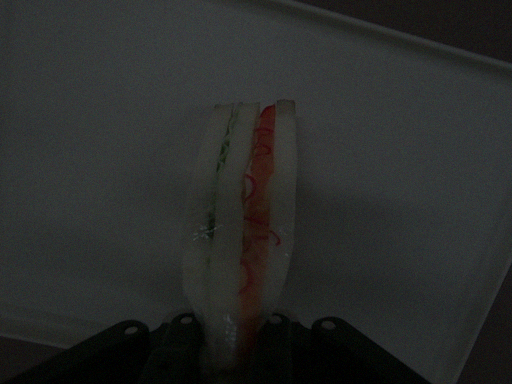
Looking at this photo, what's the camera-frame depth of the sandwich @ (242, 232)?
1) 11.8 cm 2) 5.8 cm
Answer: 1) 11.8 cm
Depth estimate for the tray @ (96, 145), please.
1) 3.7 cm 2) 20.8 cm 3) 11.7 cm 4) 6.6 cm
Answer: 2) 20.8 cm
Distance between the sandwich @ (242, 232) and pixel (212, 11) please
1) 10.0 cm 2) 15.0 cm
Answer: 2) 15.0 cm
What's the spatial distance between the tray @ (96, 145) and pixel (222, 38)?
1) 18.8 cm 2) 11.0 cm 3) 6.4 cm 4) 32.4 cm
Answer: 2) 11.0 cm
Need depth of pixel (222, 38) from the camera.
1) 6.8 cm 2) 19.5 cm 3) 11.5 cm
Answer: 2) 19.5 cm
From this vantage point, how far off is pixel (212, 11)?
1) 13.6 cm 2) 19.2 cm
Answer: 2) 19.2 cm
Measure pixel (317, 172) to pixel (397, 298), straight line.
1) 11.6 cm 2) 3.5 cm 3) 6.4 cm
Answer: 1) 11.6 cm
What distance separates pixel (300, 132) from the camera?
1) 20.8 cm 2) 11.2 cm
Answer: 1) 20.8 cm
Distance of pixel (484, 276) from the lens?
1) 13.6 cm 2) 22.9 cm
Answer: 2) 22.9 cm
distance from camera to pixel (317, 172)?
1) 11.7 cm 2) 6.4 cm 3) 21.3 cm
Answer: 3) 21.3 cm
